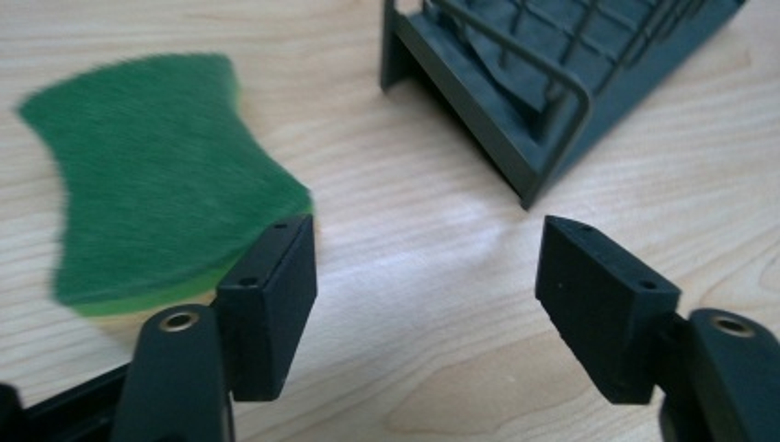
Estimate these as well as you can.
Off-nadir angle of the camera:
32 degrees
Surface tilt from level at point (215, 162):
2 degrees
